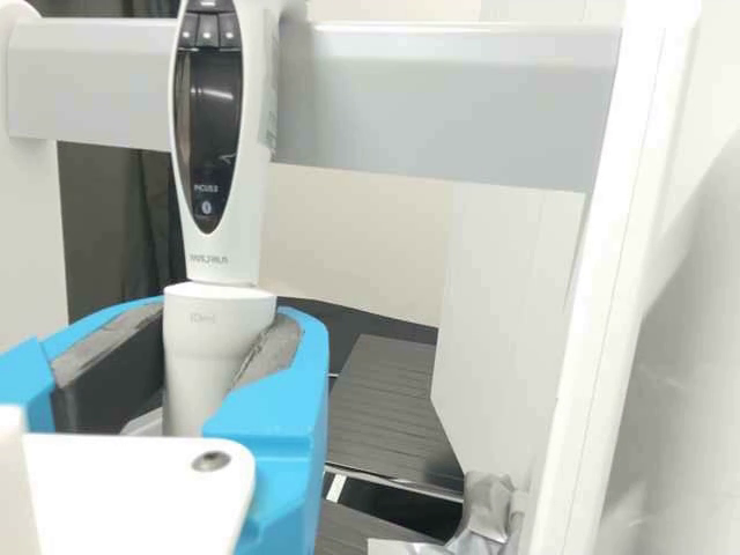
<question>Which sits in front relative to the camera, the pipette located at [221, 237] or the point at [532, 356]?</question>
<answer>The pipette located at [221, 237]</answer>
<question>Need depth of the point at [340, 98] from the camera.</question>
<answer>Around 0.180 metres</answer>
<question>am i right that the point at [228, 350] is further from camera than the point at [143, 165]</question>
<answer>No</answer>
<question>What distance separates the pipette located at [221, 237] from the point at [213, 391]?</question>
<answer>Around 0.036 metres</answer>
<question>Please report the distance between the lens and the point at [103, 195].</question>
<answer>Around 0.991 metres</answer>
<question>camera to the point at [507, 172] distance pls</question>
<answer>Around 0.169 metres</answer>
